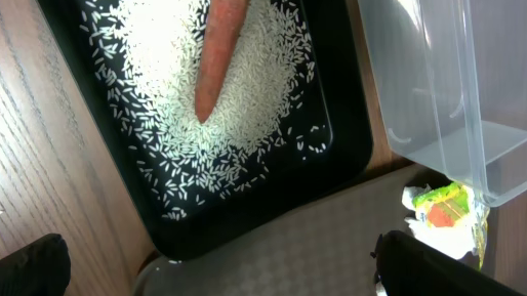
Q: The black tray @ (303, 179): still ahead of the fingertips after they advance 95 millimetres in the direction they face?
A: Yes.
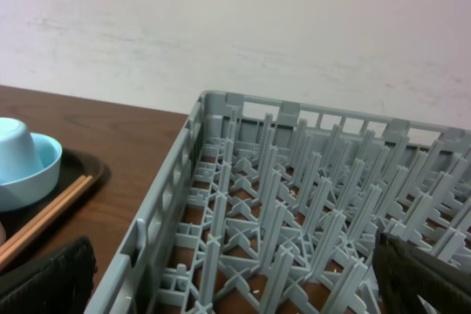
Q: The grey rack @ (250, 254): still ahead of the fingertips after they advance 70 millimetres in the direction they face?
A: Yes.
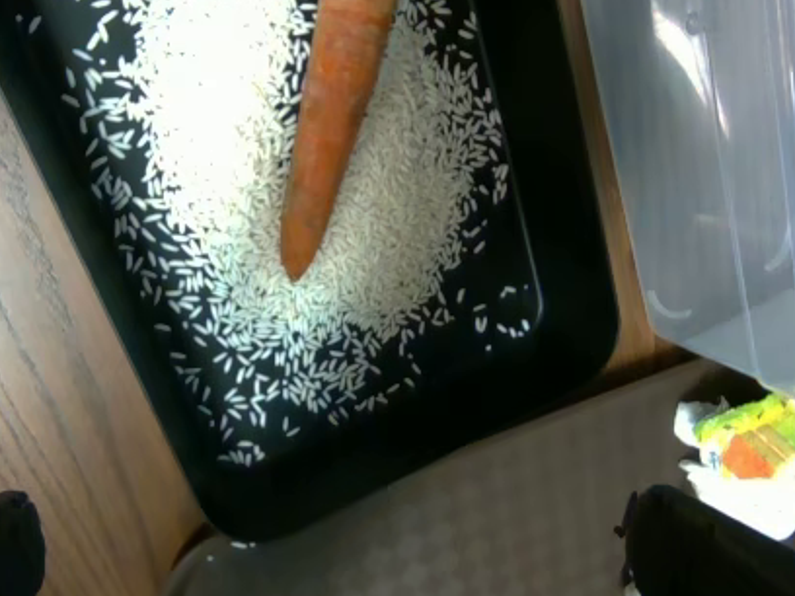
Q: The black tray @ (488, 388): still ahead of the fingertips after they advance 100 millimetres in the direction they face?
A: Yes.
